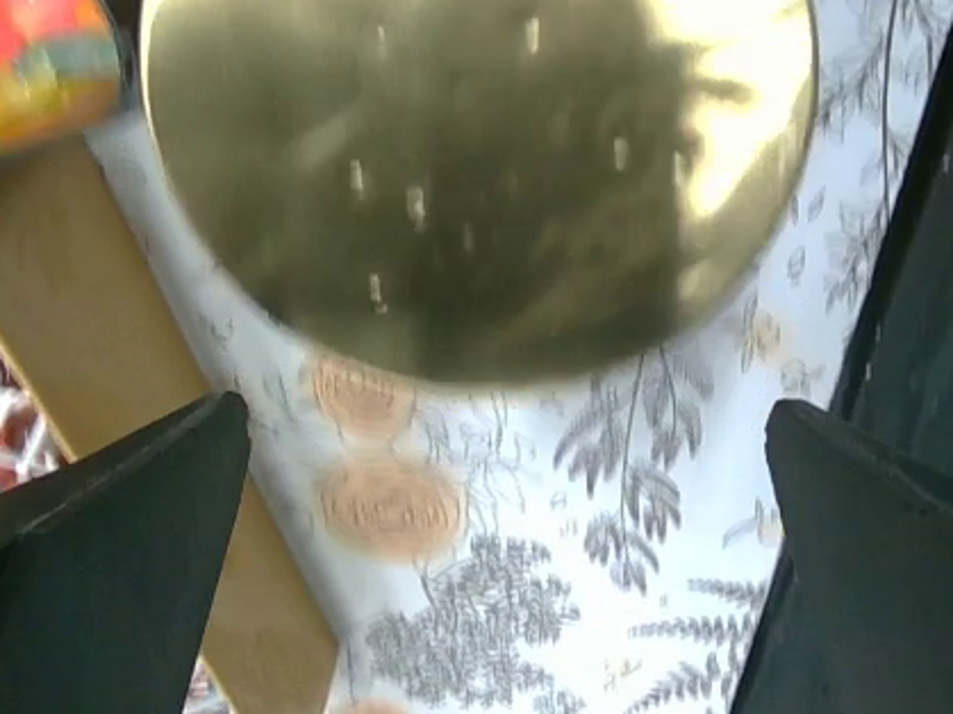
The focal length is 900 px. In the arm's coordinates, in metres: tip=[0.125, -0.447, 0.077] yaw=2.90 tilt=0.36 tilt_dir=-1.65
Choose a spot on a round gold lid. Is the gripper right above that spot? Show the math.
Round gold lid: pixel (478, 44)
Going straight down, the gripper lands at: (525, 256)
Error right in the image ≈ -0.002 m
Error up in the image ≈ 0.065 m
Image right, in the arm's axes = (cos(yaw), sin(yaw)) = (cos(2.90), sin(2.90)) = (-0.971, 0.239)
Image up, in the arm's axes = (-sin(yaw), cos(yaw)) = (-0.239, -0.971)
Move = error right × image right + error up × image up = -0.002 × (-0.971, 0.239) + 0.065 × (-0.239, -0.971) = (-0.014, -0.064) m
Goal = tip + move = (0.125, -0.447) + (-0.014, -0.064) = (0.111, -0.511) m
Length of the move = √((-0.014)² + (-0.064)²) = 0.066 m
Lined up (within 0.02 m)? 0.066 ≥ 0.02, so no
